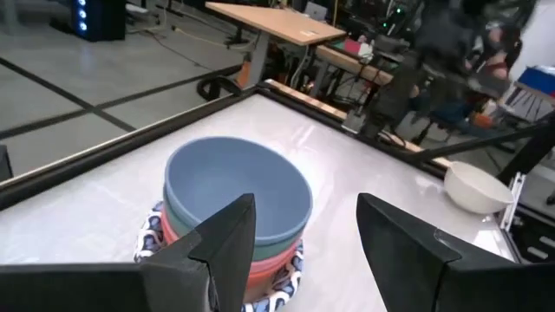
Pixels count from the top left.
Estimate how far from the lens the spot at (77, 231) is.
33.5 centimeters.
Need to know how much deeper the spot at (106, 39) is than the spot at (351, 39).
66.2 centimeters.
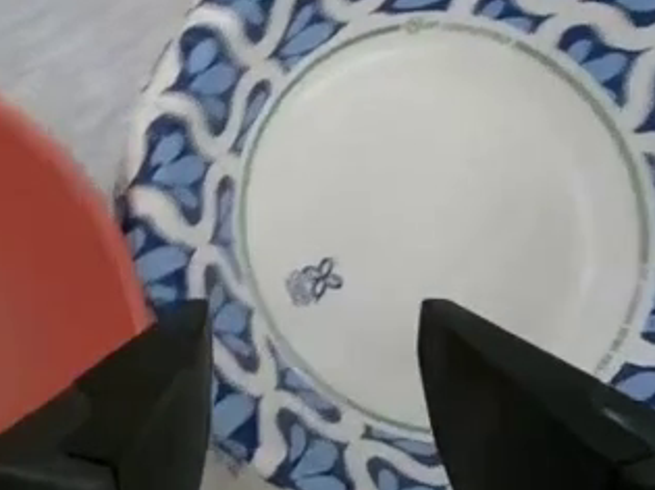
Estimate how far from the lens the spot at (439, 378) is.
9.9 centimeters.
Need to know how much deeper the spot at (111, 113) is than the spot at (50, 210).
7.2 centimeters.
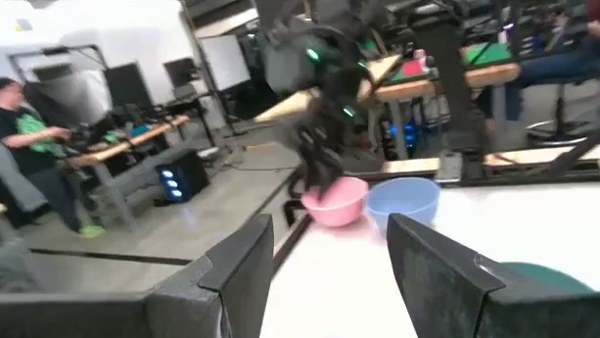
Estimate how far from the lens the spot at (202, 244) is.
256.1 centimeters.
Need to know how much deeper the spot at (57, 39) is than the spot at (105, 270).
115.3 centimeters.
